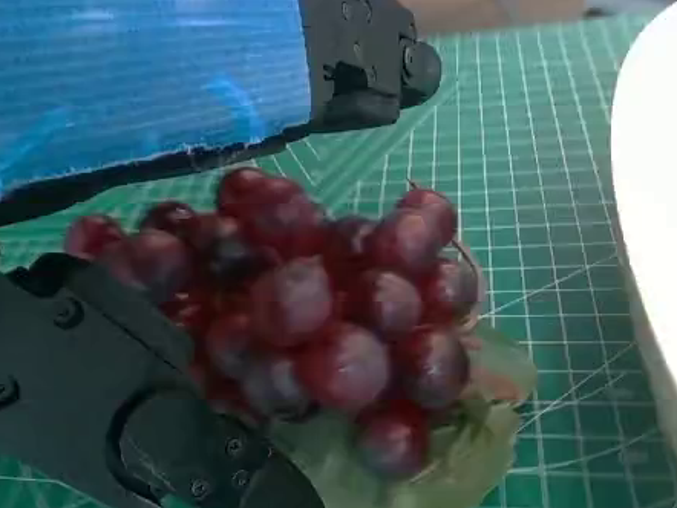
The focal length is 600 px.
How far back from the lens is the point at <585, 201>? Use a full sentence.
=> Seen from the camera, the point at <585, 201> lies at a depth of 8.5 inches.
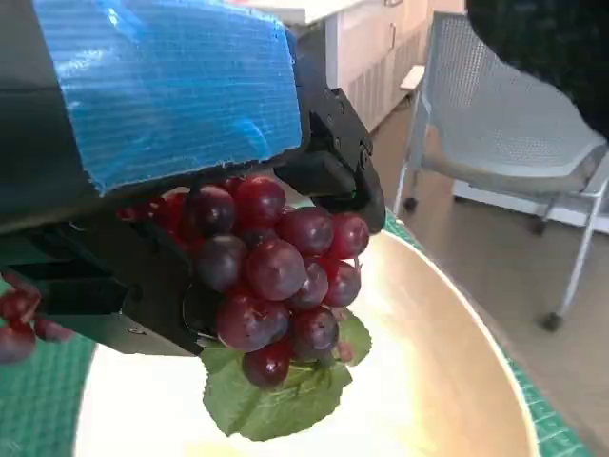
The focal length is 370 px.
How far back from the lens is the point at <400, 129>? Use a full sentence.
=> Seen from the camera, the point at <400, 129> lies at a depth of 94.3 inches.
